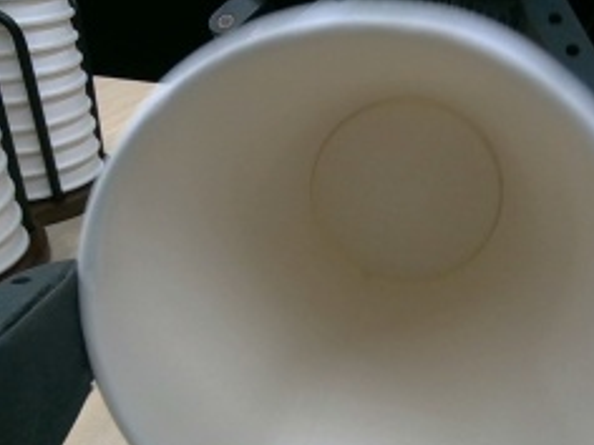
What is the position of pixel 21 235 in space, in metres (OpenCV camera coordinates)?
(-0.147, 0.007, 0.289)

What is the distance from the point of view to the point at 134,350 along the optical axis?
8.5cm

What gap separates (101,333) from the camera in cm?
8.1

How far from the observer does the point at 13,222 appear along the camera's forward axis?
0.924 ft

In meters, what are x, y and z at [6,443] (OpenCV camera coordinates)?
(-0.036, 0.028, 0.067)

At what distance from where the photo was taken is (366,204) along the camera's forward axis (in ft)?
0.423

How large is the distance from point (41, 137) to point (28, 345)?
0.283m

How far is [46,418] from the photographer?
0.075 metres

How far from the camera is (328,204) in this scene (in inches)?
5.15

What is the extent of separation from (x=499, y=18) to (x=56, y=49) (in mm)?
261

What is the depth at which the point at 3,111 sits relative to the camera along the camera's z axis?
27.9 cm

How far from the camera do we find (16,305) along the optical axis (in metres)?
0.072

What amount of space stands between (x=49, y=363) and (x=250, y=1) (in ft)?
0.411

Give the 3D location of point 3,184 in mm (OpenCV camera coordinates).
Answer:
(-148, -19, 273)

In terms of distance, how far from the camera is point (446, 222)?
0.405 ft
